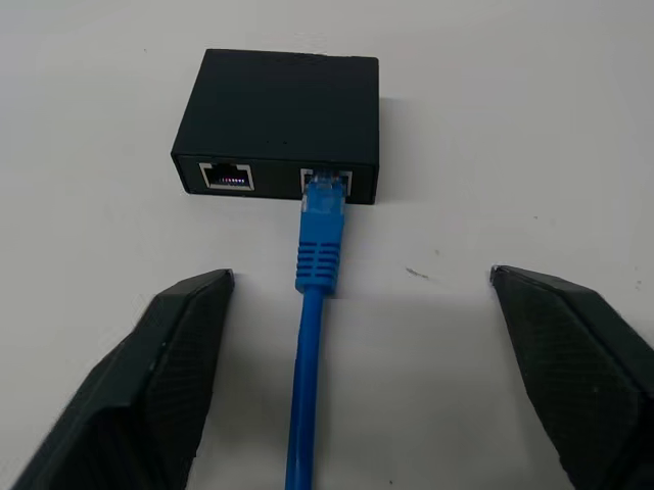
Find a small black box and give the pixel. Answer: <278, 112>
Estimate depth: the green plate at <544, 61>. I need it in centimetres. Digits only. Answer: Green plate not found.
